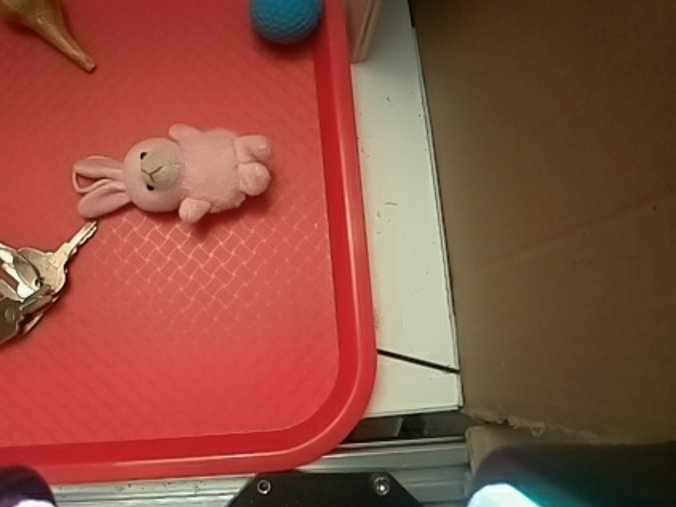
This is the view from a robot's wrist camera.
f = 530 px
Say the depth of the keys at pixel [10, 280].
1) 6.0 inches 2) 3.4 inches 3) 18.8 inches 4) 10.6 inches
4
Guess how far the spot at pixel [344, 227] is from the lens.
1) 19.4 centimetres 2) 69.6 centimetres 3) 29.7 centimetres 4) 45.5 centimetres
3
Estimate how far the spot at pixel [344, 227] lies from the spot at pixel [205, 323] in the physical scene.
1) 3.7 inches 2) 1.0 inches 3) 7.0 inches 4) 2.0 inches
1
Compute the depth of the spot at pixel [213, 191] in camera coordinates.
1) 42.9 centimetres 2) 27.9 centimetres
2
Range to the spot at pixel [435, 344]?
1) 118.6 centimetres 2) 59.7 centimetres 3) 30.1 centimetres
3
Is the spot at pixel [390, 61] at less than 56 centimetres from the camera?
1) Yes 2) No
1
